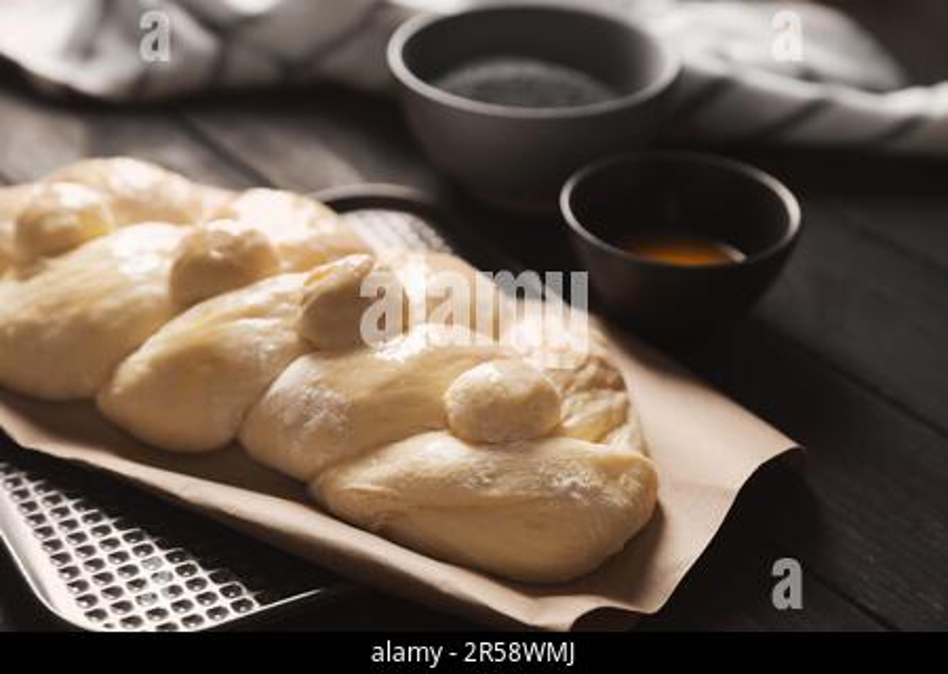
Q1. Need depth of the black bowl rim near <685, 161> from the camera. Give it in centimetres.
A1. 83.1

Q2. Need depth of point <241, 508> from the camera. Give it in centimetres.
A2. 67.7

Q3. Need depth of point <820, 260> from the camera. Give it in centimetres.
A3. 86.6

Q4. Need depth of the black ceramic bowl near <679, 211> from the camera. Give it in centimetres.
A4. 83.4

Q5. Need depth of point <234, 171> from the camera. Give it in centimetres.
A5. 90.2

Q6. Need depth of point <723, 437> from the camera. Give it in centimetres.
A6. 72.3

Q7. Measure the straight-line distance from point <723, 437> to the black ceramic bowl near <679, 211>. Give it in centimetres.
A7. 14.3

